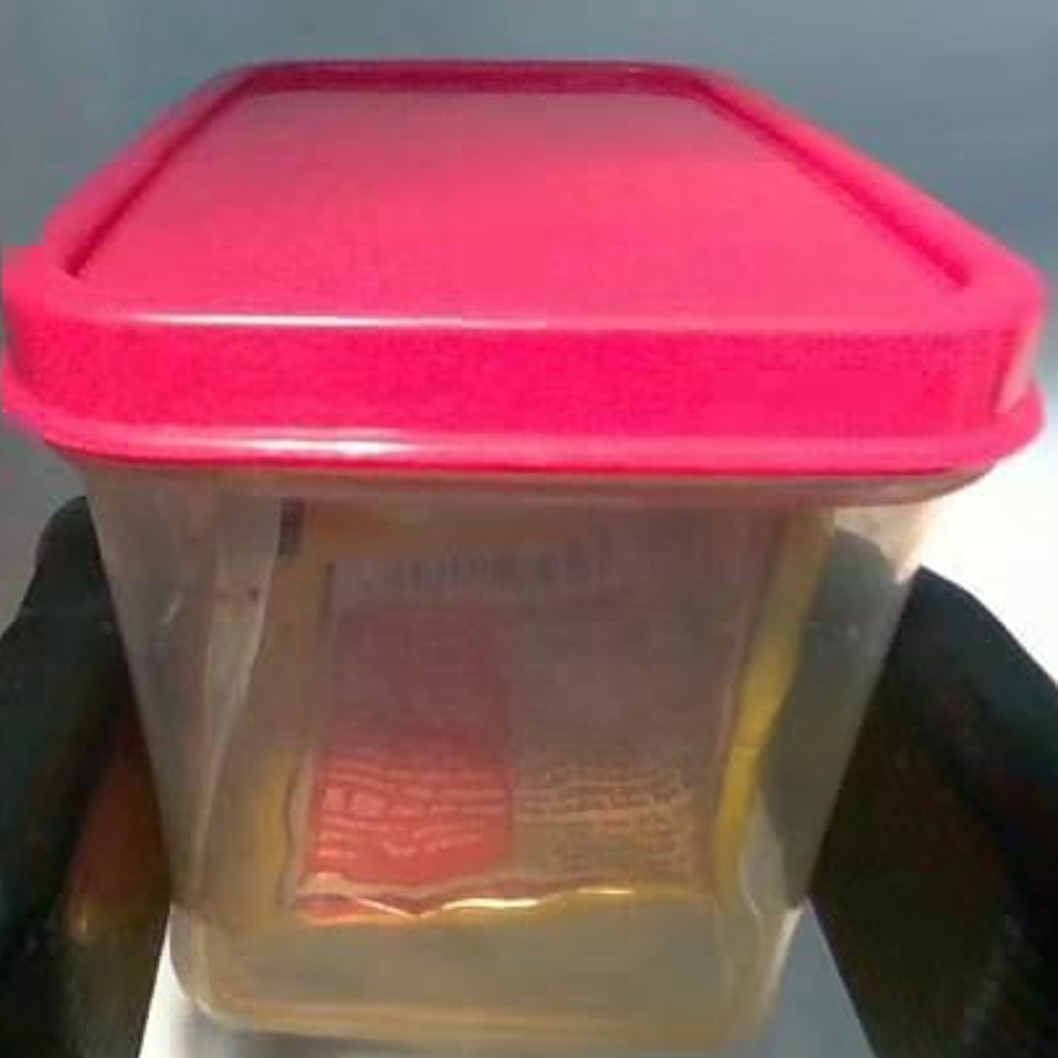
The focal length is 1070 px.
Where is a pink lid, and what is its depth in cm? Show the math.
Location: (573, 270)
Edge pixels: (8, 258), (1034, 277)
Size in the image = √((1034 - 8)² + (277 - 258)²) = 1026 px
True size ≈ 5.8 cm
Distance from the camera = focal length · true size / size in the image = 1070 · 5.8 / 1026 = 6.0 cm
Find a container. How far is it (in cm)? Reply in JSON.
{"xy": [515, 414], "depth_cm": 5.5}
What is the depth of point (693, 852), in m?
0.080
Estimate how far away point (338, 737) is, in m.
0.076
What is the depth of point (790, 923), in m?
0.084
